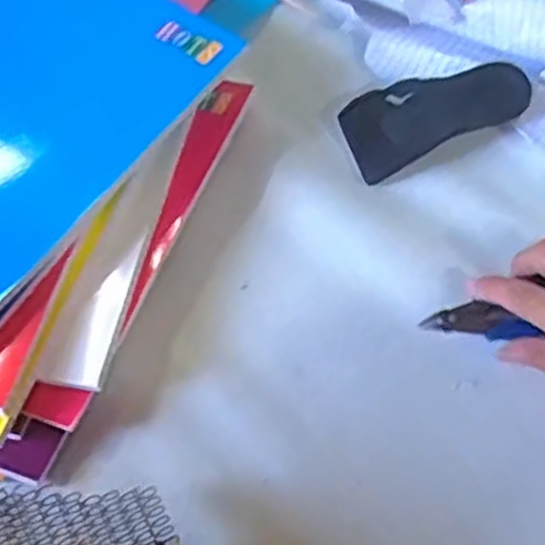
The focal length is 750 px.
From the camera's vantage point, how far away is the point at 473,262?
44.2 centimetres

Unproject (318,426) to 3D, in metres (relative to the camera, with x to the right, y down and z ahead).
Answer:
(0.026, 0.086, 0.414)

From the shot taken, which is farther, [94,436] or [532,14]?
[532,14]

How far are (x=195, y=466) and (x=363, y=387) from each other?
102 mm

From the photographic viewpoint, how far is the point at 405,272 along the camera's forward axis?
0.444m

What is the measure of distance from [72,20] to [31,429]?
26.0 centimetres

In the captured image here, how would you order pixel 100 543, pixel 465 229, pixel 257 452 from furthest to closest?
pixel 465 229 → pixel 257 452 → pixel 100 543

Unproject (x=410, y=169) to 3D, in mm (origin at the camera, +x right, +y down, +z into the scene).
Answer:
(89, -66, 481)

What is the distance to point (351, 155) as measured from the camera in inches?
19.51

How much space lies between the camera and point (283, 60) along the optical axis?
0.544m

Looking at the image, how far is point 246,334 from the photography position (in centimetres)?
44.7

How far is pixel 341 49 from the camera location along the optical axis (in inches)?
21.09

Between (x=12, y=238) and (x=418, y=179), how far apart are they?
0.244 m

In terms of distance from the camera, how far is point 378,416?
41.0 centimetres

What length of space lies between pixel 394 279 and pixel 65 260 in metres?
0.189

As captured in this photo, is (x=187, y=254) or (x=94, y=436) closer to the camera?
(x=94, y=436)

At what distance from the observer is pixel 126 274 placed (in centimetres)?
44.4

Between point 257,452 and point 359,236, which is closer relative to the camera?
point 257,452

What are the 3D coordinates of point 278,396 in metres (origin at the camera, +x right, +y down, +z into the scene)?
(0.004, 0.071, 0.427)

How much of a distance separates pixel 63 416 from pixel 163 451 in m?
0.058

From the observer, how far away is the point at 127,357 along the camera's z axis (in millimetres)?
448

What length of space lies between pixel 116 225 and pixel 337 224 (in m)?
0.132

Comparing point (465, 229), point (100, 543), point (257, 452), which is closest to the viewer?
point (100, 543)
